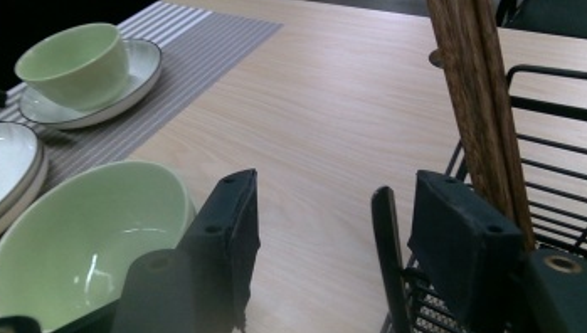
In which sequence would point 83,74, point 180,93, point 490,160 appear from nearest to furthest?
point 490,160 → point 83,74 → point 180,93

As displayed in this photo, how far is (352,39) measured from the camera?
486mm

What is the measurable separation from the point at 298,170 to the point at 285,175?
0.013 metres

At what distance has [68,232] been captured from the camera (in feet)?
0.859

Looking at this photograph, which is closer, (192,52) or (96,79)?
(96,79)

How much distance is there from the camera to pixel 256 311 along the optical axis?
0.259 metres

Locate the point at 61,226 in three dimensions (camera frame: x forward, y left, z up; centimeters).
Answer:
(25.8, 16.2, -4.2)

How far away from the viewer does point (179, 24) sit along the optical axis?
60.9 centimetres

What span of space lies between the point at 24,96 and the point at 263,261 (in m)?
0.396

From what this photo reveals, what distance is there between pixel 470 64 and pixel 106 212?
26.1 cm

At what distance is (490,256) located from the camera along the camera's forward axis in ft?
0.234

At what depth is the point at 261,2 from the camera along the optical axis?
613mm

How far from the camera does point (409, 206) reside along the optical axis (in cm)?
29.6

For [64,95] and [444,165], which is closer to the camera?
[444,165]

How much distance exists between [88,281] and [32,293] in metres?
0.043

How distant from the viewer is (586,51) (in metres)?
0.388

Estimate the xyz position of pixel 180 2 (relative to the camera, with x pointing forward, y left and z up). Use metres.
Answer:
(0.671, 0.203, 0.297)

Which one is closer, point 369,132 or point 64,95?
point 369,132

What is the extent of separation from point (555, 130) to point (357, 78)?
20.5cm

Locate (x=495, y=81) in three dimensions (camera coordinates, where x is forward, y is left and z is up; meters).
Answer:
(0.164, -0.092, 0.039)

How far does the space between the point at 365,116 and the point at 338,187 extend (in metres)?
0.096

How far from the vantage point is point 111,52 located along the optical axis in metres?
0.422

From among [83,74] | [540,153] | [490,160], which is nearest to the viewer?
[490,160]
